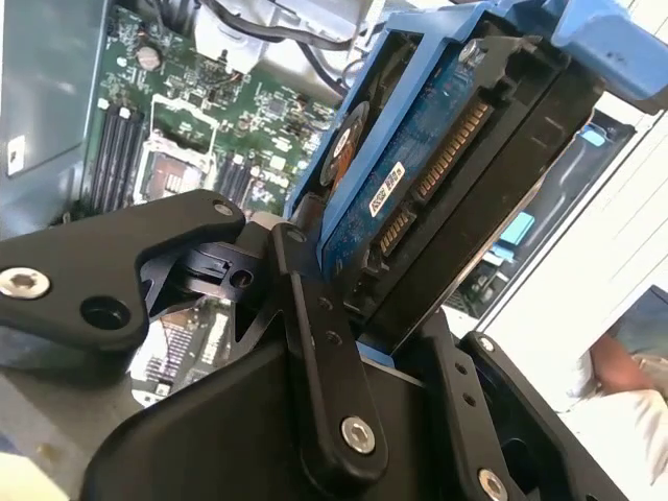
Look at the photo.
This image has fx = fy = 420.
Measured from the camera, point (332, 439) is 2.4 in away.
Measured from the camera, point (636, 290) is 22.8 in away.
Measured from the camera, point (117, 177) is 17.9 in away.
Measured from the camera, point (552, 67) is 3.1 in away.
